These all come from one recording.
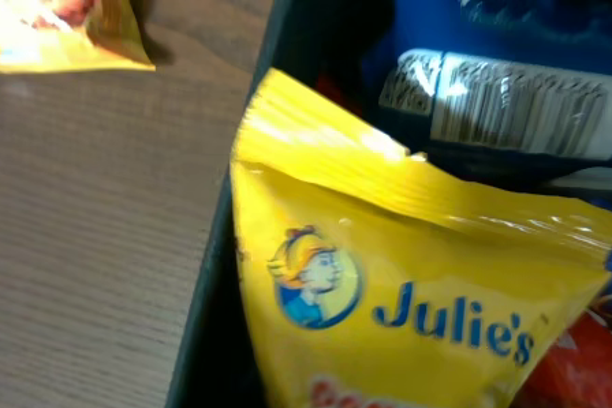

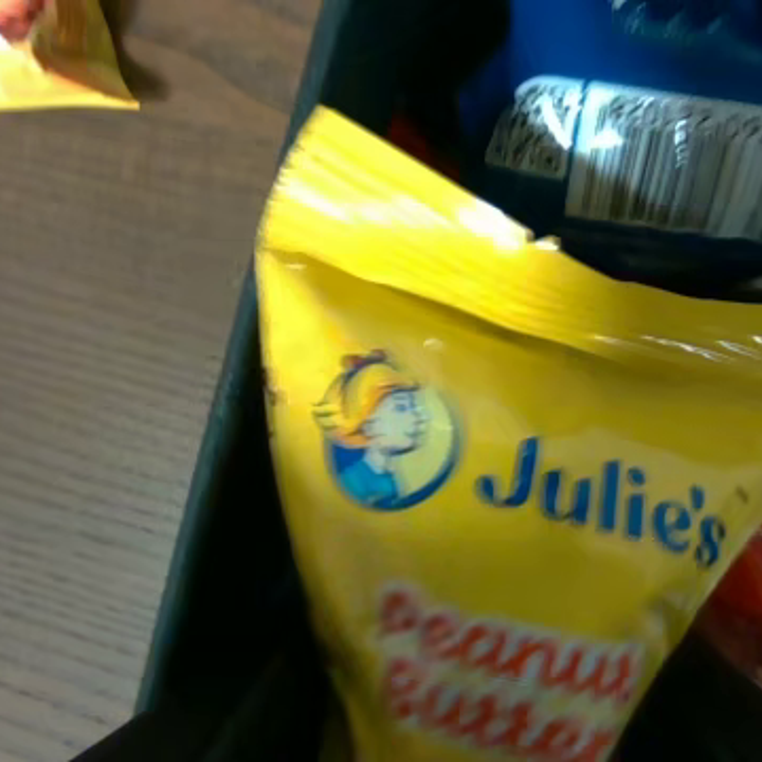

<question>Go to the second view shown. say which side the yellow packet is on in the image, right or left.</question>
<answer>Right.</answer>
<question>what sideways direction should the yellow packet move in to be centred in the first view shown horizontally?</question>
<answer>Left.</answer>
